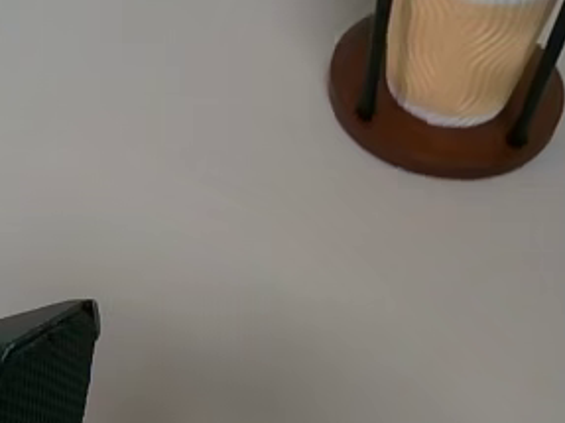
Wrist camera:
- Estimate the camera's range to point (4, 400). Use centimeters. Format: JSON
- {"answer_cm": 7.2}
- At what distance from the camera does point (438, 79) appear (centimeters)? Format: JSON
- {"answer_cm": 31.3}
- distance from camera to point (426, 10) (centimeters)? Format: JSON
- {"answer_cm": 29.3}
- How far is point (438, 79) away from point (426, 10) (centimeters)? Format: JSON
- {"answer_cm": 3.1}
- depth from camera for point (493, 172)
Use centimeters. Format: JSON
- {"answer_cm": 32.7}
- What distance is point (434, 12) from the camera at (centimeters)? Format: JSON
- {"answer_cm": 29.2}
